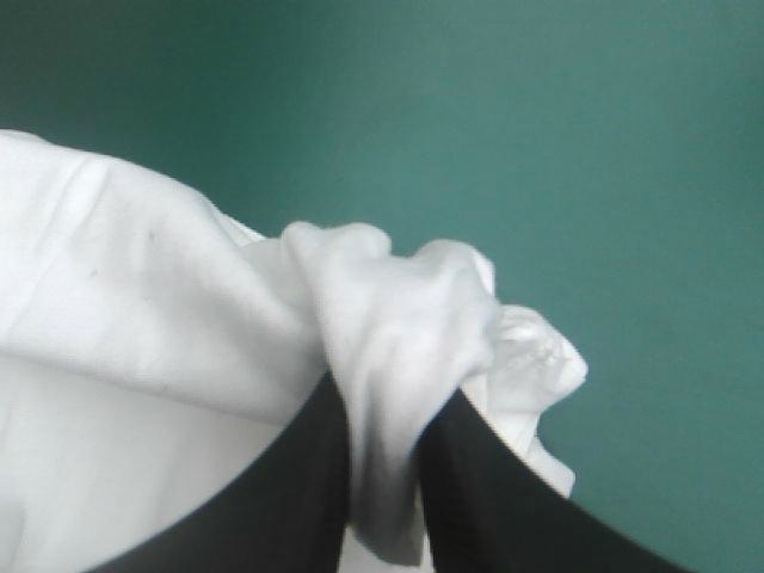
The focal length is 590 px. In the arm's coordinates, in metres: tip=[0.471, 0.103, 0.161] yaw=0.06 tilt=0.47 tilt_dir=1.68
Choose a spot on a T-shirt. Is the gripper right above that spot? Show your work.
T-shirt: at (394, 336)
Spot straight below the gripper: (387, 414)
Error right in the image ≈ 0.001 m
Error up in the image ≈ 0.016 m
Image right, in the arm's axes = (cos(yaw), sin(yaw)) = (cos(0.06), sin(0.06)) = (0.998, 0.060)
Image up, in the arm's axes = (-sin(yaw), cos(yaw)) = (-0.060, 0.998)
Move = error right · image right + error up · image up = 0.001 · (0.998, 0.060) + 0.016 · (-0.060, 0.998) = (0.000, 0.016) m
New position = tip + move = (0.471, 0.103) + (0.000, 0.016) = (0.471, 0.119) m
Length of the move = √(0.000² + 0.016²) = 0.016 m
Lined up (within 0.02 m)? 0.016 < 0.02, so yes
